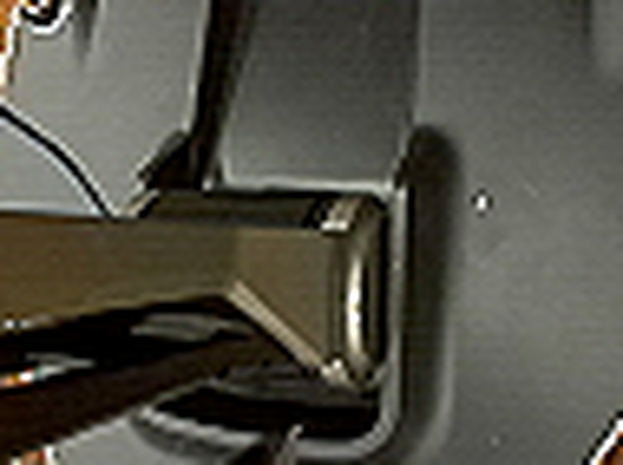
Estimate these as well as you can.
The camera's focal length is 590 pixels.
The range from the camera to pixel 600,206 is 0.373 meters.
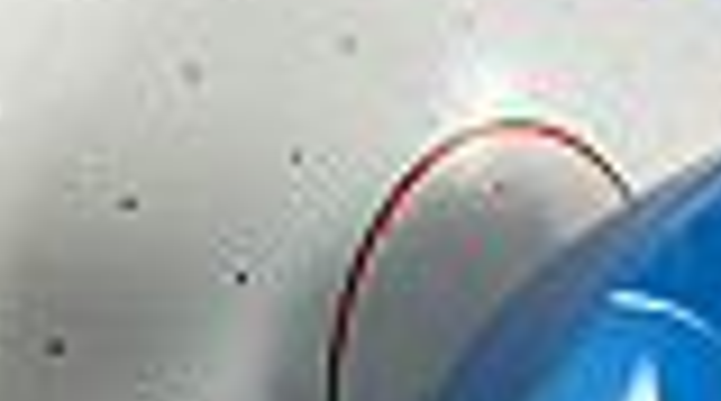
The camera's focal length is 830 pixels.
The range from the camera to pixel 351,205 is 0.153 meters.
